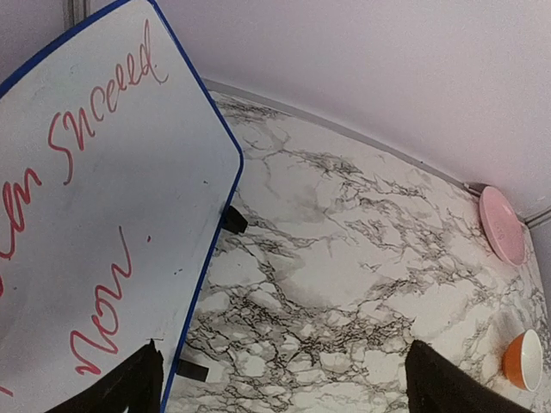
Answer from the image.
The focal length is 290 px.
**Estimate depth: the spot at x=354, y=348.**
About 11.6in from the camera.

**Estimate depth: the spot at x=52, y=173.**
About 4.8in from the camera.

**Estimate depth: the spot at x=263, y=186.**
About 13.5in from the camera.

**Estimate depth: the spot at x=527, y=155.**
About 18.5in from the camera.

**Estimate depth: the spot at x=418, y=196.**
About 18.0in from the camera.

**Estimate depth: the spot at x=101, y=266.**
About 6.0in from the camera.

